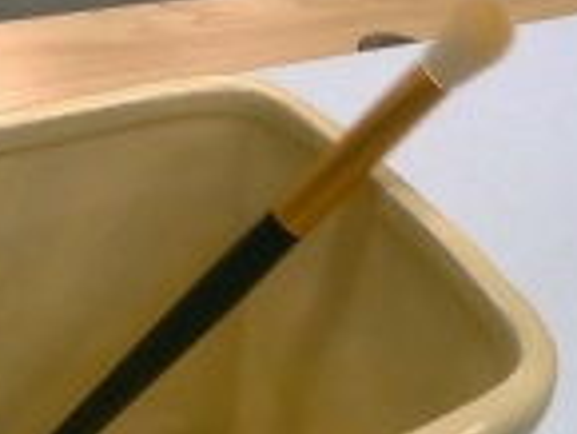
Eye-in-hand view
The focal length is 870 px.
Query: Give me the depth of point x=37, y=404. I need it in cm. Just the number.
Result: 17.3
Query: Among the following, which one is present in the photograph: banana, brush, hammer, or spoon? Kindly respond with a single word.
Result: Brush
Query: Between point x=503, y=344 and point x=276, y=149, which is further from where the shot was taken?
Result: point x=276, y=149
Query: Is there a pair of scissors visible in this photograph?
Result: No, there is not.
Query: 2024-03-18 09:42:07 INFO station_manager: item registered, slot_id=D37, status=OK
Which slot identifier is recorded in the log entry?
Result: The slot identifier is D37.
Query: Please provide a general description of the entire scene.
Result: A brush with a black handle, a gold-coloured ferrule and pale bristles leans against the inside of a cream-coloured container with rounded corners. Behind the container are a pale, bluish-white surface and a strip of light wood.
